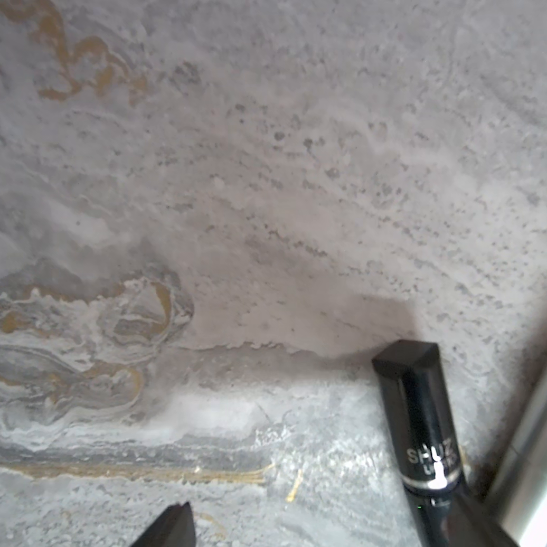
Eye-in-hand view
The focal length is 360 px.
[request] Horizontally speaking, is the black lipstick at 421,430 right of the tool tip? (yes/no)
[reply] yes
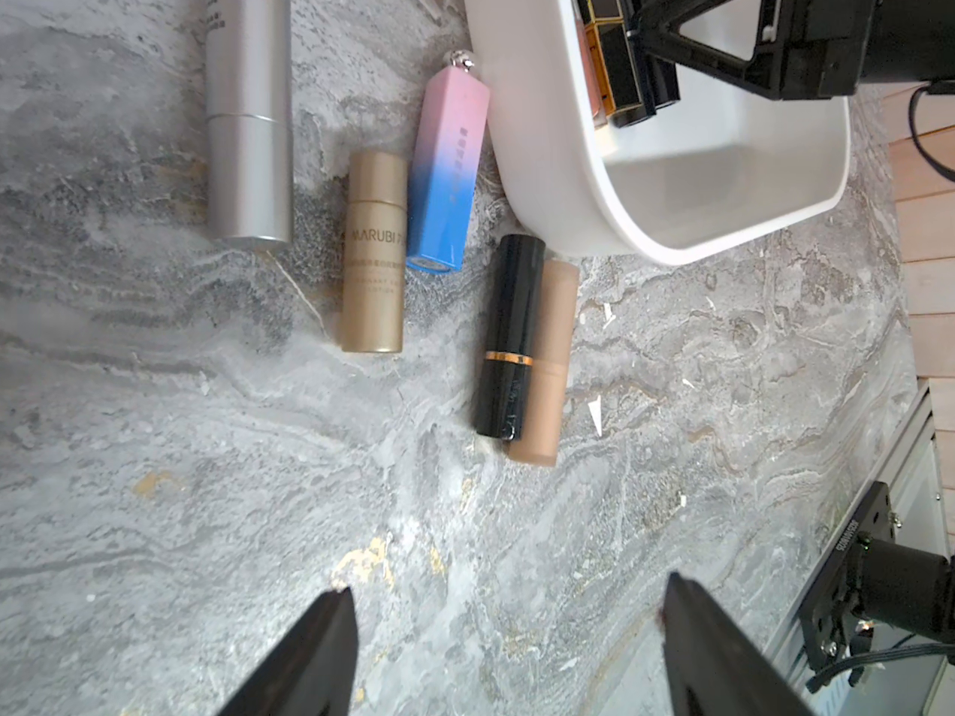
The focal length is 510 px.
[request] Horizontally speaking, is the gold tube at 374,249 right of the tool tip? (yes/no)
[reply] no
